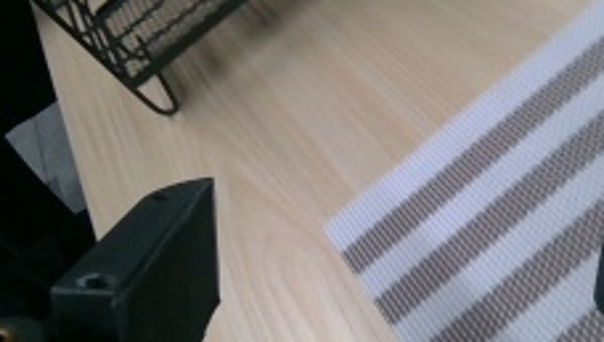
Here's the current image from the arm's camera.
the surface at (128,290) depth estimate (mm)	68
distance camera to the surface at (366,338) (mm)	180
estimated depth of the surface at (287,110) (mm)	254
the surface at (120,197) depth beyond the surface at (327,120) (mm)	40
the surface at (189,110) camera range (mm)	290
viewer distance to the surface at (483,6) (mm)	230
